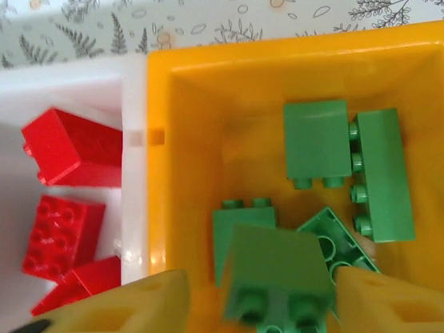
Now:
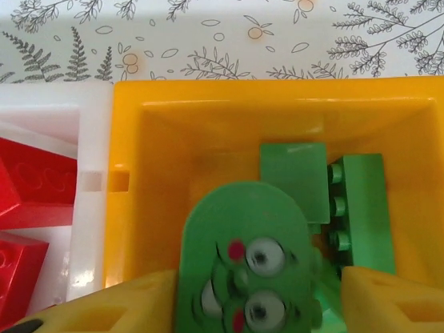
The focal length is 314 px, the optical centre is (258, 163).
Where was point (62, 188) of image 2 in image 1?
[112, 153]
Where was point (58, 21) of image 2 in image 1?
[100, 9]
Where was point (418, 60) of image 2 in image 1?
out of view
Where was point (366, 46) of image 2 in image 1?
[389, 3]
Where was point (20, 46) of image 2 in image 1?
[70, 35]
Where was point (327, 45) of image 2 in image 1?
[349, 6]
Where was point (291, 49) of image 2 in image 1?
[313, 14]
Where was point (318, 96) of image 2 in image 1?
[329, 50]
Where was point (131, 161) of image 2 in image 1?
[165, 119]
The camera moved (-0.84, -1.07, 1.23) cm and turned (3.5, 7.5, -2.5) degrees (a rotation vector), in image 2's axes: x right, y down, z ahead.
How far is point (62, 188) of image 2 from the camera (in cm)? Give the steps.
In image 1: (112, 153)
Lens distortion: small
Corrected for the turn = (112, 153) rotated by (-3.5, -7.5, 2.5) degrees = (59, 164)
Parallax in y = 164 - 188 = -24 px
Pixels from centre = 164 - 163 = 1 px
Depth = (focal length × move down - pixels from centre × move ahead) / parallax = (314 × (-1.07) - 1 × 1.23) / (-24) = (-335.98 - 1.23) / (-24) = -337.21 / (-24) = 14.1 cm
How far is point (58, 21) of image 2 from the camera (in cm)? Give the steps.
In image 1: (100, 9)
Lens distortion: small
Corrected for the turn = (100, 9) rotated by (-3.5, -7.5, 2.5) degrees = (57, 14)
Parallax in y = 14 - 21 = -7 px, too small to triangulate
Depth ≈ 19.6 cm
